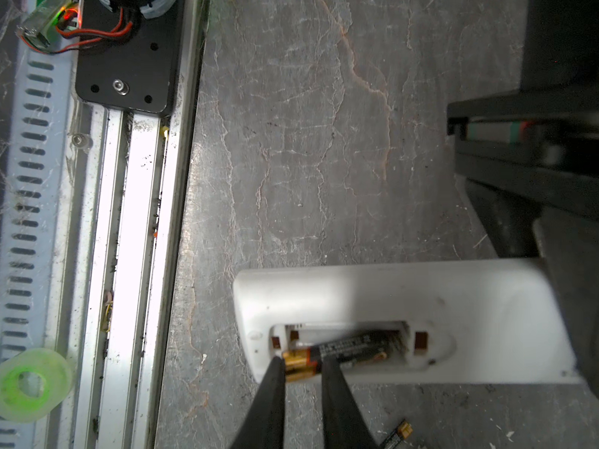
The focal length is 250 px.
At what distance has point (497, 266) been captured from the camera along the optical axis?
0.290ft

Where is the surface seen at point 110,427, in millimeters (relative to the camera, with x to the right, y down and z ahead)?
(-167, 169, 225)

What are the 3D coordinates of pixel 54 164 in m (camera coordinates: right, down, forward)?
(-0.200, -0.046, 0.210)

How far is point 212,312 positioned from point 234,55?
0.714 feet

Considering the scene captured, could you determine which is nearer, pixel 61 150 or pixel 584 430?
pixel 61 150

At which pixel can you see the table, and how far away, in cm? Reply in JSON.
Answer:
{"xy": [291, 155], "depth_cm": 23.4}

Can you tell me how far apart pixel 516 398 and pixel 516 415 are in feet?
0.060

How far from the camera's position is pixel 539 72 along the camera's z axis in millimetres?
73

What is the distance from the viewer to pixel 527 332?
3.44 inches

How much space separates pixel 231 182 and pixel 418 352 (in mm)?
191

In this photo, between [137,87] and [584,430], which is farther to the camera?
[584,430]

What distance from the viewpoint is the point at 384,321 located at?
97 millimetres

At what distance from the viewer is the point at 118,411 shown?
0.739ft

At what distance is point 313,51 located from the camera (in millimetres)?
233

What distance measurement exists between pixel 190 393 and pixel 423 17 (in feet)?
1.319

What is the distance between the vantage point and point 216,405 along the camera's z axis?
235 millimetres

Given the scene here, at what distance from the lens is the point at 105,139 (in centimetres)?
21.6

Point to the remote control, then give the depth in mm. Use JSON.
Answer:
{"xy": [409, 296], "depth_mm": 87}

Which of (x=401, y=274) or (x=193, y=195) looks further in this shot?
(x=193, y=195)
